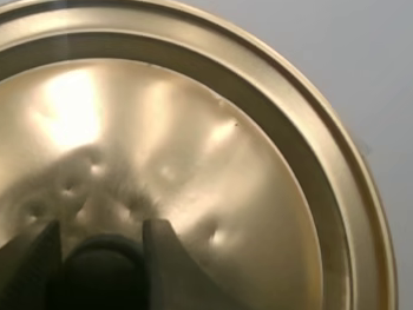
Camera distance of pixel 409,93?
It's 36.6 cm away.
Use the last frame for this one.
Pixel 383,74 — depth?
It's roughly 36.4 cm from the lens.
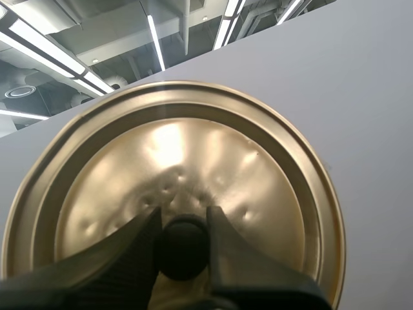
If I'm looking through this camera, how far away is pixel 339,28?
It's about 37.3 cm away.
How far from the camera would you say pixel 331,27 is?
Maybe 37.3 cm.
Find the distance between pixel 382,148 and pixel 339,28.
Straight line: 18.8 cm.
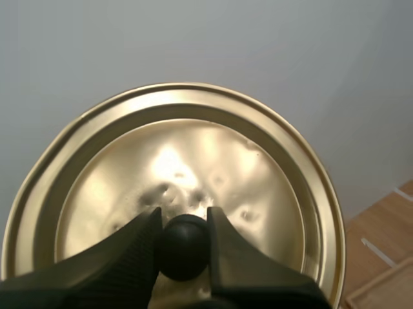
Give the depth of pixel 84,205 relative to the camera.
14.0 cm from the camera.
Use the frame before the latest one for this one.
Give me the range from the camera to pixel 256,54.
Looks like 35.7 cm.
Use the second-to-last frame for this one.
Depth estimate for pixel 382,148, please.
It's 34.6 cm away.
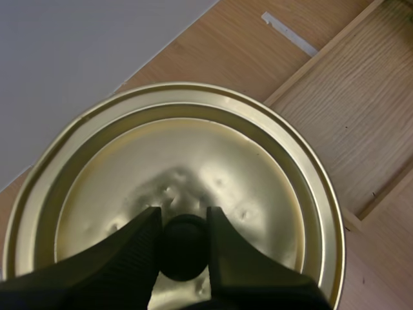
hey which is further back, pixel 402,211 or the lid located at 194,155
Pixel 402,211 lies farther out.
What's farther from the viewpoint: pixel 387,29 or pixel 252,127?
I'd go with pixel 387,29.
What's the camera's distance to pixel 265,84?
36.6 cm.
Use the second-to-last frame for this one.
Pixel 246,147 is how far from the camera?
Depth: 14.9 cm.
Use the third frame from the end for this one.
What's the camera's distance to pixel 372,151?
Looks like 34.5 cm.
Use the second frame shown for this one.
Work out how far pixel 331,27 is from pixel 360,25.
4.5 cm or so.
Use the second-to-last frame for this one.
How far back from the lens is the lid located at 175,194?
14.2 cm or so.
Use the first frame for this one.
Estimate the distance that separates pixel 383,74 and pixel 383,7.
Best guess: 5.4 cm.
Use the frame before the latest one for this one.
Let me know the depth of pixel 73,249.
That's 13.5 cm.
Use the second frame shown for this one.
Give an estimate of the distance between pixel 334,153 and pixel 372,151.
Just about 5.6 cm.
